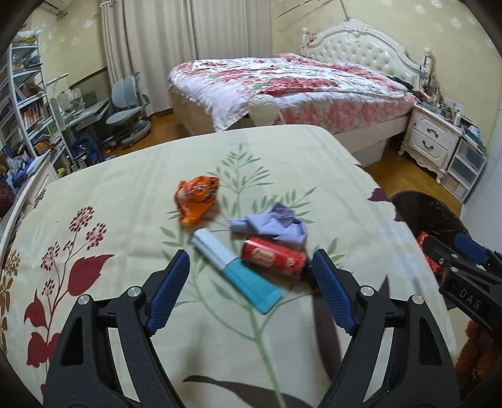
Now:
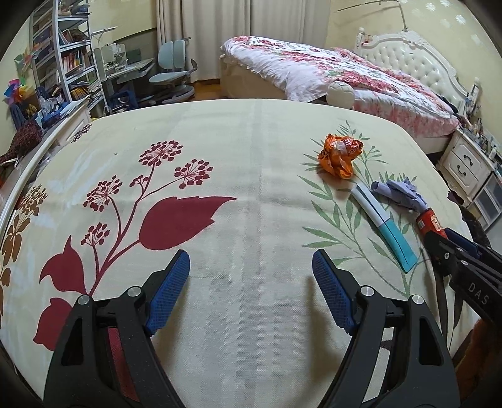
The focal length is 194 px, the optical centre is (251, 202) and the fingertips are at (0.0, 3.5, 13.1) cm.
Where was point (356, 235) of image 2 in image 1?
[198, 279]
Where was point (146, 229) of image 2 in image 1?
[70, 282]
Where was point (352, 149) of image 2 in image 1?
[190, 194]
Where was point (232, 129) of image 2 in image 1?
[126, 188]
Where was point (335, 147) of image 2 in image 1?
[178, 195]
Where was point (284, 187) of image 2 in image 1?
[144, 241]
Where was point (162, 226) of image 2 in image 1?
[77, 279]
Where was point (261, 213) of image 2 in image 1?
[126, 265]
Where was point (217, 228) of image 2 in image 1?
[102, 279]
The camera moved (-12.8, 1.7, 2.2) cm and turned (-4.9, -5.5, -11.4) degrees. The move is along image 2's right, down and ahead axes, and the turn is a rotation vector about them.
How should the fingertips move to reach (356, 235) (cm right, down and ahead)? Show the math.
Match in image 1: (198, 279)
Lens distortion: too large to triangulate
Depth ≈ 14.0 cm
Right of the camera ≈ 8.5 cm
Down from the camera ≈ 2.6 cm
Offset = (right, down, depth) − fingertips = (8.5, 2.6, 14.0) − (0.0, 3.5, 13.1) = (8.5, -0.9, 0.9) cm
Would closing now pinch that exact spot? no
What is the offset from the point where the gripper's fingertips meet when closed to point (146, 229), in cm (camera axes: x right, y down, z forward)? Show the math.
Match in image 1: (70, 282)
Lens distortion: too large to triangulate
Depth ≈ 14.2 cm
Right of the camera ≈ -8.7 cm
Down from the camera ≈ 2.2 cm
Offset = (right, down, depth) − fingertips = (-8.7, 2.2, 14.2) − (0.0, 3.5, 13.1) = (-8.7, -1.3, 1.1) cm
Would closing now pinch that exact spot? no
